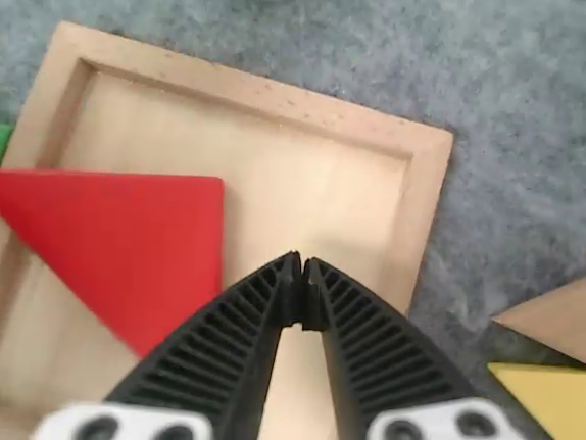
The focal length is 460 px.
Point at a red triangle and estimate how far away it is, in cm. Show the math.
Pixel: (113, 246)
Edges: (108, 328), (112, 173)
Span in the image = √((112 - 108)² + (328 - 173)²) = 155 px
Actual span ≈ 4.2 cm
Distance = focal length × actual span / span in the image = 460 × 4.2 / 155 = 12.5 cm
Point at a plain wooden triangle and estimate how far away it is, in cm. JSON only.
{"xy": [582, 311], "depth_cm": 12.5}
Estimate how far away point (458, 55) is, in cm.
14.6
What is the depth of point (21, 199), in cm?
12.4
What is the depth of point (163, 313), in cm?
12.7
